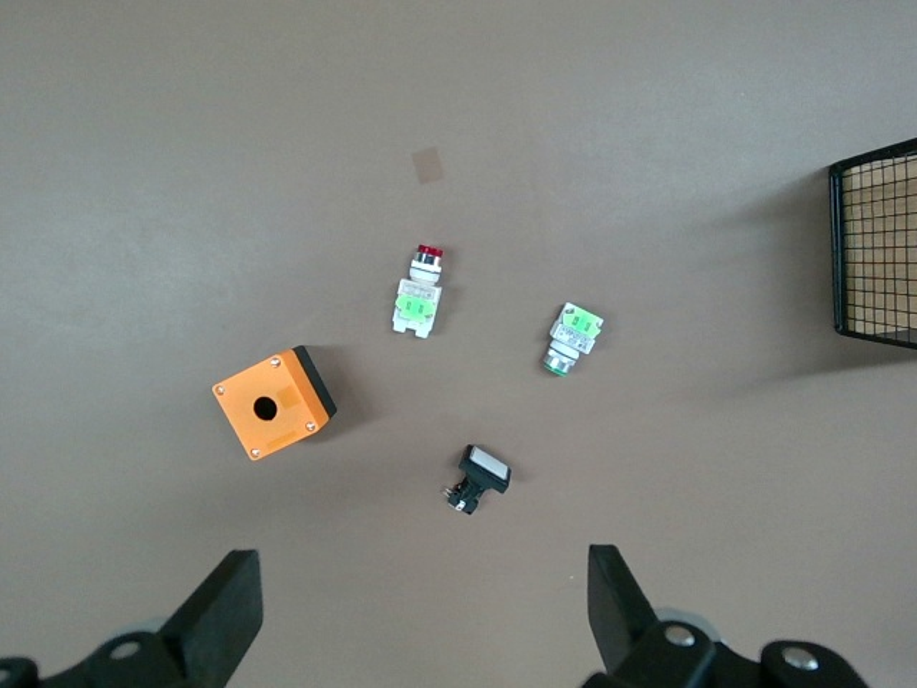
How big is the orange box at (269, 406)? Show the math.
Actual size ~ 8.9 cm
Endpoints: (232, 426), (321, 380)
Size in pixels = sqrt((321 - 232)**2 + (426 - 380)**2) = 100 px
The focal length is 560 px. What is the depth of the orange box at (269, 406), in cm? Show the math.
Depth = focal length * actual size / size in pixels = 560 * 8.9 / 100 = 49.8 cm
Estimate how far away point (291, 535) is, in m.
0.578
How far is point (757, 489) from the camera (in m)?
0.550
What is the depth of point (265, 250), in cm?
53.2
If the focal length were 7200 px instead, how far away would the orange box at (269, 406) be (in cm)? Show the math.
Depth = focal length * actual size / size in pixels = 7200 * 8.9 / 100 = 640.8 cm
